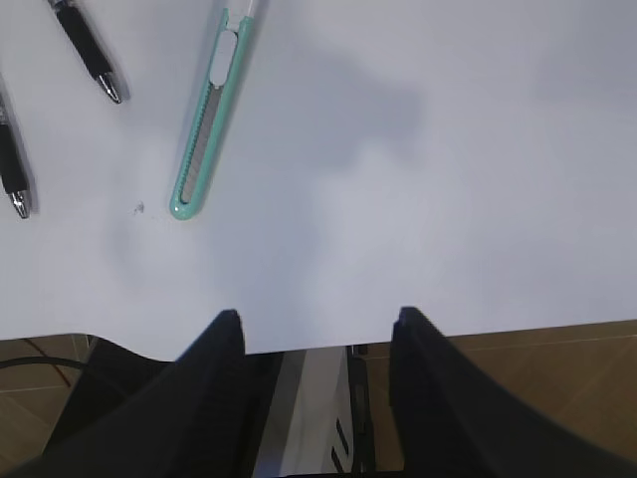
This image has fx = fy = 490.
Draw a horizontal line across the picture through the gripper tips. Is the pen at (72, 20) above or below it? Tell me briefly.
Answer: The pen at (72, 20) appears above the gripper tips in the picture.
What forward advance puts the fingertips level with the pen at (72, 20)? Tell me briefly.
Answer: Roughly 18.6 centimetres.
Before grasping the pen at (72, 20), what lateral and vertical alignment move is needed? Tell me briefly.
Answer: It needs 12.6 centimetres to the left and 6.2 centimetres up.
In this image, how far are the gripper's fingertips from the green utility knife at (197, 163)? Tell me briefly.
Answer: Around 17.5 centimetres, I'd say.
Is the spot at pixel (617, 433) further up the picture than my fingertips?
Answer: No.
